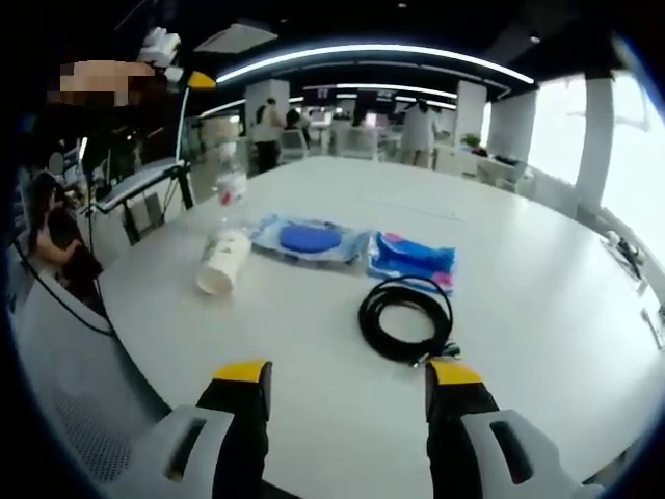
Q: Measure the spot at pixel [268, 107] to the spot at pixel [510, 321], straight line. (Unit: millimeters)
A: 3442 millimeters.
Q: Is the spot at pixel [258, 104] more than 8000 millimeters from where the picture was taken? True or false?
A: False.
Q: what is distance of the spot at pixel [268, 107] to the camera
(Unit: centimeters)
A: 247.2 centimeters.
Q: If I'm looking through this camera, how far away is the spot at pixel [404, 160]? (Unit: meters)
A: 2.650 meters.
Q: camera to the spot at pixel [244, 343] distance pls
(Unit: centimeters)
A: 20.7 centimeters.
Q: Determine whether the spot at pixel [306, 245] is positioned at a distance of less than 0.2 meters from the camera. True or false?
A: False.
